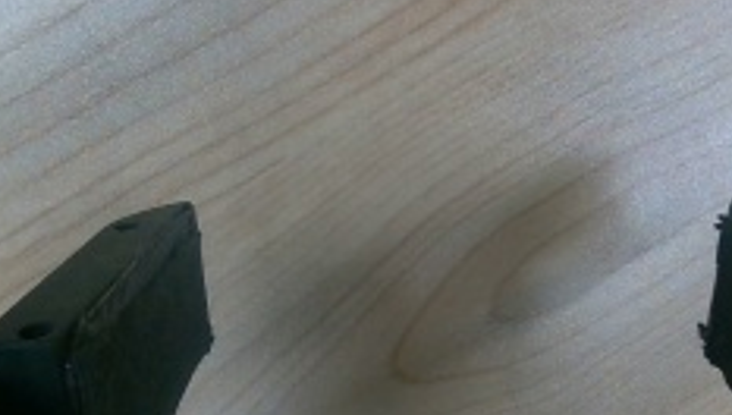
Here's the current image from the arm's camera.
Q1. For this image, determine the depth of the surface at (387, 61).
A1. 11.8 cm.

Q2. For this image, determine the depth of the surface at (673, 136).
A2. 11.8 cm.

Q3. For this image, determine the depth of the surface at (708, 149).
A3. 11.9 cm.

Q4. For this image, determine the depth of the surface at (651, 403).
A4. 12.6 cm.

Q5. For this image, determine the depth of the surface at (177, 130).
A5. 12.0 cm.

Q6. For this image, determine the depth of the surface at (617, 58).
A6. 11.7 cm.

